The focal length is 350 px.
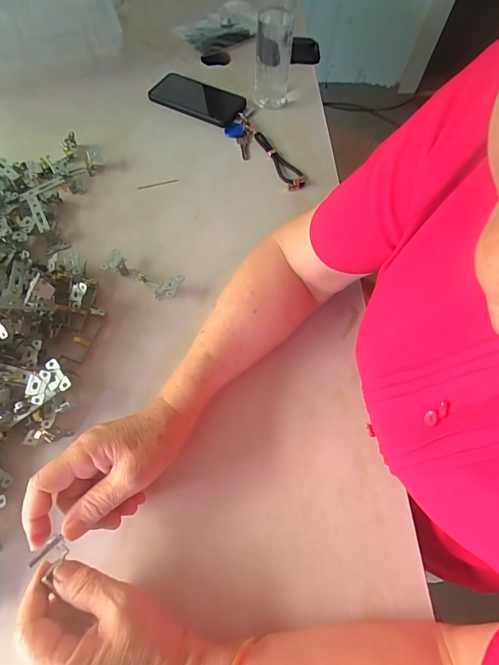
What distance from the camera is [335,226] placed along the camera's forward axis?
32.9 centimetres

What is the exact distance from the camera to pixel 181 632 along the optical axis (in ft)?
0.877

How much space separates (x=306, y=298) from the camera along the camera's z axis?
0.401 m

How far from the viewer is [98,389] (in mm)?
392

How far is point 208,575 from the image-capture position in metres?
0.316

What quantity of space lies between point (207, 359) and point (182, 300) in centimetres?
13.1

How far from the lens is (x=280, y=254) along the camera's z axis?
0.386 m

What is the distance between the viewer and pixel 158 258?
18.43 inches

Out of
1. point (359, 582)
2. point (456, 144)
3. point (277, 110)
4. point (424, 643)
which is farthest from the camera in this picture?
point (277, 110)

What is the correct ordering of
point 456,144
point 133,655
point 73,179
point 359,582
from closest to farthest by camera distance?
point 456,144
point 133,655
point 359,582
point 73,179

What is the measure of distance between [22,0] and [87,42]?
0.104 metres

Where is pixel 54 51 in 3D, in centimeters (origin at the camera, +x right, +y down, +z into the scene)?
(-33.4, -48.0, 59.0)

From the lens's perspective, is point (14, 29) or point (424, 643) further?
point (14, 29)

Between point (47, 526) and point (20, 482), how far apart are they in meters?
0.105

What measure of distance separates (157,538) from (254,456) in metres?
0.119

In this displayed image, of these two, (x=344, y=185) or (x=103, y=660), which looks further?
(x=344, y=185)

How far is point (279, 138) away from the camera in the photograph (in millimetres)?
589

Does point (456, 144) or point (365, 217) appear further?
point (365, 217)

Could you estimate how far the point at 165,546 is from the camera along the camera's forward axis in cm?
32.4

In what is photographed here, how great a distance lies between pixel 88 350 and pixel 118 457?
0.167 m

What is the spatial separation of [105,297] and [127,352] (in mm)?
87

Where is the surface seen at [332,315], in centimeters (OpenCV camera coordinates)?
(10.5, -2.1, 43.6)

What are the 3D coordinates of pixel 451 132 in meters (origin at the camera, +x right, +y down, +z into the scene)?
(0.128, -0.127, 0.219)
